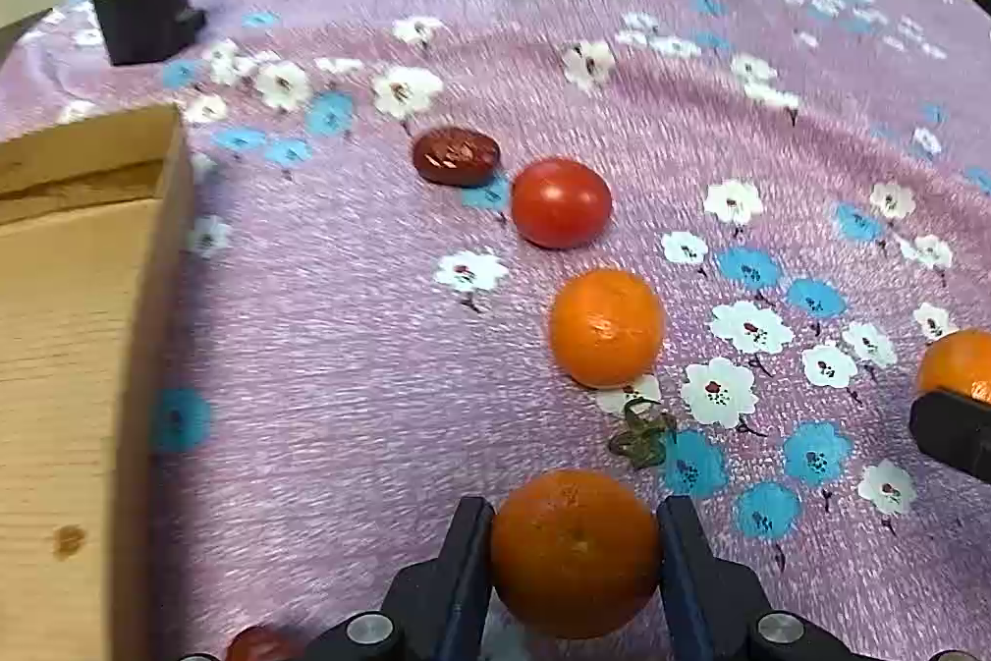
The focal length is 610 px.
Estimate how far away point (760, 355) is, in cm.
18.6
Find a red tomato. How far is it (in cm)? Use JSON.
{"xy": [562, 202], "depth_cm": 18.2}
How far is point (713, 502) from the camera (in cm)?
15.6
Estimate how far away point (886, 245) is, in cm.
21.3
